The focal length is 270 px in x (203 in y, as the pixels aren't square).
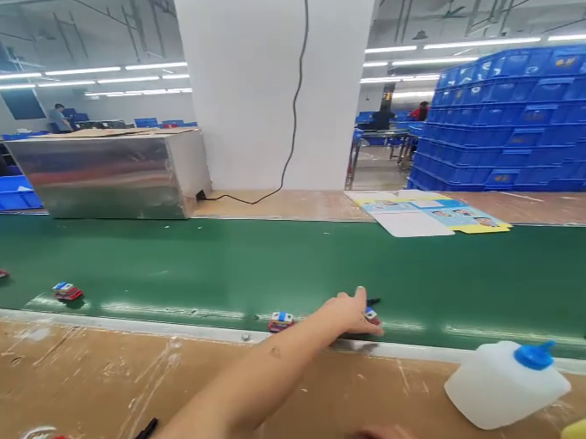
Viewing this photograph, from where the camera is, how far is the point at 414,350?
0.49m

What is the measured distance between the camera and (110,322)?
1.674 feet

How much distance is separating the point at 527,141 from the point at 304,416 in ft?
5.24

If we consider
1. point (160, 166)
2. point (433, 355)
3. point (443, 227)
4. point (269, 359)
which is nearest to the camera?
point (269, 359)

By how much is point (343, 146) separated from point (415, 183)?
87.4 cm

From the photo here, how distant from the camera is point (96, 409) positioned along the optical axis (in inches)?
13.32

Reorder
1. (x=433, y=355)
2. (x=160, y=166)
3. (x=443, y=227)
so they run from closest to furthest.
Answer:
(x=433, y=355) < (x=160, y=166) < (x=443, y=227)

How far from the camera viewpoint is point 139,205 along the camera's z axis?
0.99 metres

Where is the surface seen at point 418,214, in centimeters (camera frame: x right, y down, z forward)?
(46.3, -2.1, 109.1)

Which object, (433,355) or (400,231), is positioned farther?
(400,231)

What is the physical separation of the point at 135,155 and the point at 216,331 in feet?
2.65

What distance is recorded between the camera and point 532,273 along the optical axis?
4.716ft

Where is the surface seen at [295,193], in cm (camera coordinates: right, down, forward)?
(0.5, -15.9, 129.4)

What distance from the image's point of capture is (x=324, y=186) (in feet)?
4.31

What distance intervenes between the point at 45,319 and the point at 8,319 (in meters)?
0.09

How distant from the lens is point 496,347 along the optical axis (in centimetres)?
35.2

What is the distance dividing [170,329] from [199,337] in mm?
68

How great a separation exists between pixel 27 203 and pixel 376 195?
160.7 cm

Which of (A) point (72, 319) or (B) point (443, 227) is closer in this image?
(A) point (72, 319)

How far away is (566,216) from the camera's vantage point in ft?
3.87

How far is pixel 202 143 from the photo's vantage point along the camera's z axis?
117.3cm

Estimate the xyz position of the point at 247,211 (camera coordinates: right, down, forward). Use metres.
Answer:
(-0.194, -0.043, 1.097)
